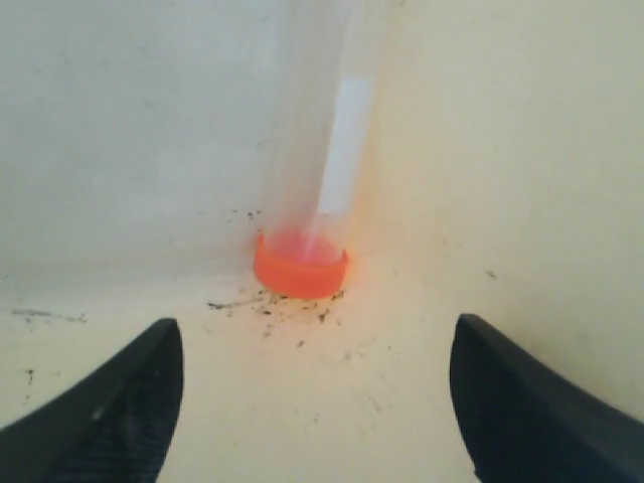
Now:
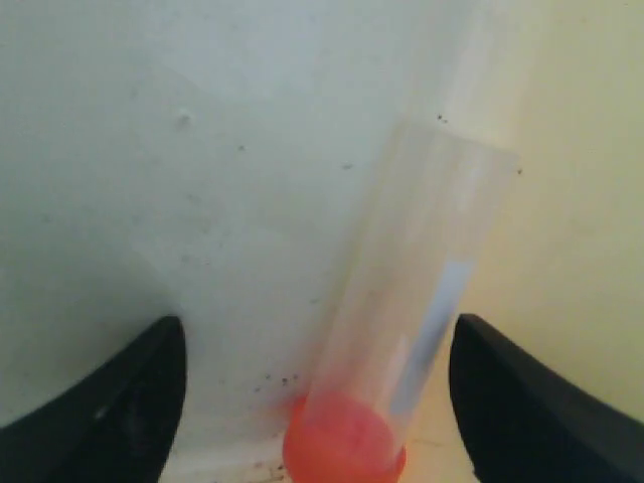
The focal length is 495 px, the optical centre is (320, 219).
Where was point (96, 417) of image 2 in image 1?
on the gripper
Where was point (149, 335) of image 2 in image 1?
on the gripper
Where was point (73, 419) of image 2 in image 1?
on the gripper
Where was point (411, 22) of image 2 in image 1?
out of view
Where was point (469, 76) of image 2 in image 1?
out of view
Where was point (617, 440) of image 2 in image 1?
on the gripper
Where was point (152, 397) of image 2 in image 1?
on the gripper
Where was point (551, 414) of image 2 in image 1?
on the gripper
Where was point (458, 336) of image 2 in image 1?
on the gripper
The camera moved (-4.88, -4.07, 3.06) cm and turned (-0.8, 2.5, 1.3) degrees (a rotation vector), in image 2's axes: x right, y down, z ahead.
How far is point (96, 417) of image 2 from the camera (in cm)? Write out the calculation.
Same point in image 1: it moves with the camera, so can't triangulate
Estimated depth ≈ 7.6 cm
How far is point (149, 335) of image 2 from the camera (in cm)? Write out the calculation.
Same point in image 1: it moves with the camera, so can't triangulate
Estimated depth ≈ 10.3 cm
